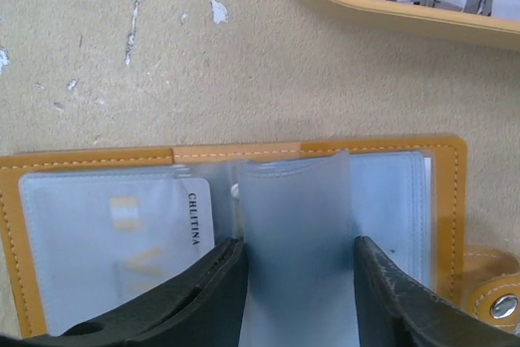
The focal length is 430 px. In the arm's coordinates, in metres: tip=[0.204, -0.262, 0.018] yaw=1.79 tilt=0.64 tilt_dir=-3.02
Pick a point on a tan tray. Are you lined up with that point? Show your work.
Tan tray: at (425, 21)
Going straight down, the gripper lands at: (299, 247)
Offset right in the picture ≈ 0.029 m
Offset up in the picture ≈ 0.069 m
Picture right, in the arm's axes = (cos(yaw), sin(yaw)) = (cos(1.79), sin(1.79)) = (-0.217, 0.976)
Picture up, in the arm's axes = (-sin(yaw), cos(yaw)) = (-0.976, -0.217)
Move = offset right × picture right + offset up × picture up = 0.029 × (-0.217, 0.976) + 0.069 × (-0.976, -0.217) = (-0.074, 0.013) m
Target = tip + move = (0.204, -0.262) + (-0.074, 0.013) = (0.130, -0.249) m
Distance to move = √((-0.074)² + 0.013²) = 0.075 m
Lined up (within 0.02 m)? 0.075 ≥ 0.02, so no
